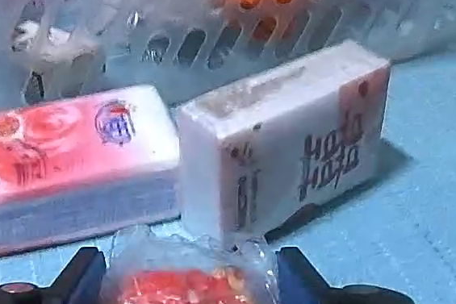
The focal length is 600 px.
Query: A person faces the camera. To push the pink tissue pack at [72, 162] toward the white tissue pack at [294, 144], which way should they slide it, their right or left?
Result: Left
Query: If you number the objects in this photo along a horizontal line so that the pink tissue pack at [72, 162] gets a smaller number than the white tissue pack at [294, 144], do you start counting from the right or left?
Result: Left
